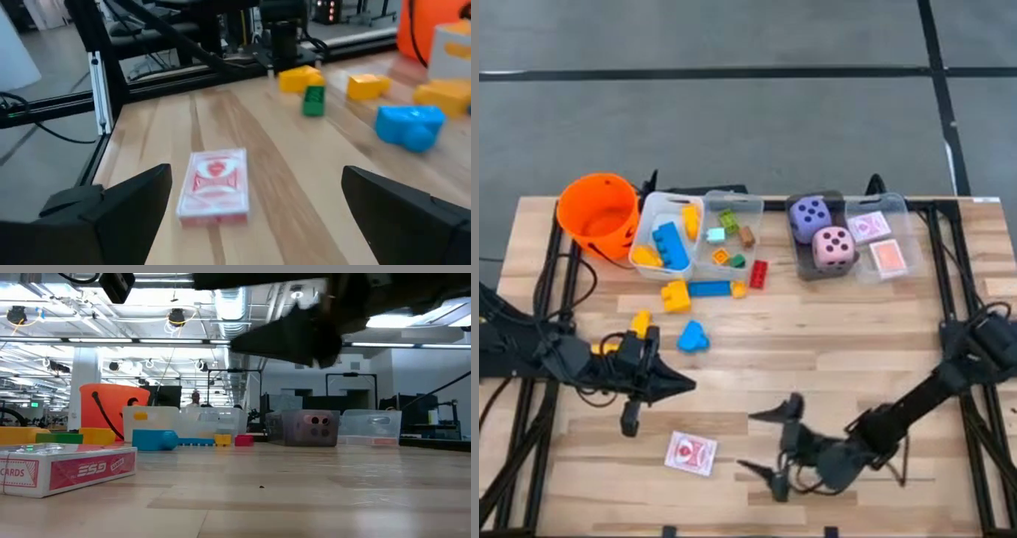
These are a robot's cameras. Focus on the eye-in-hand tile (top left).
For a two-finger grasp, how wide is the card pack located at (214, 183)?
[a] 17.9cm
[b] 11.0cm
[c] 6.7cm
c
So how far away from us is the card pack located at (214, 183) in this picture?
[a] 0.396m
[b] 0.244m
b
